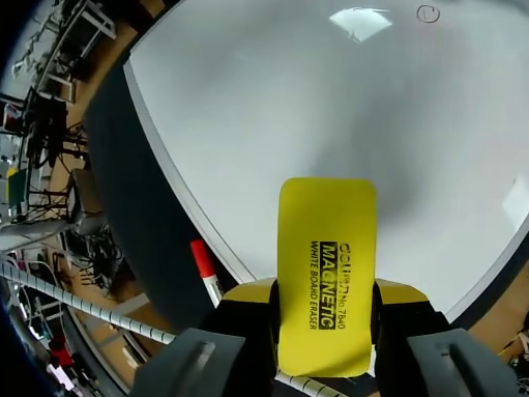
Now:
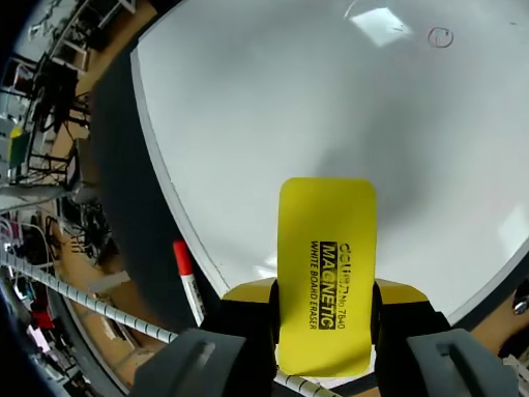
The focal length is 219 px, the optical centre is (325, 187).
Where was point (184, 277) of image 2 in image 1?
[207, 279]
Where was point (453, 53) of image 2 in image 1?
[442, 25]
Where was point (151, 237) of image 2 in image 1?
[165, 243]
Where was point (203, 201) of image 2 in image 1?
[219, 193]
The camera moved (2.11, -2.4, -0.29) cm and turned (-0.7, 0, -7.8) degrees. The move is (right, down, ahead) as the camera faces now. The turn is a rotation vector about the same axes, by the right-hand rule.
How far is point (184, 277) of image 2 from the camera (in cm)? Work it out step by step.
Same point in image 1: (207, 279)
Lens distortion: too large to triangulate
Depth by eye ~ 18.2 cm
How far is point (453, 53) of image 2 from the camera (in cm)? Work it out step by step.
Same point in image 1: (442, 25)
Lens distortion: too large to triangulate
Depth by eye ~ 18.2 cm
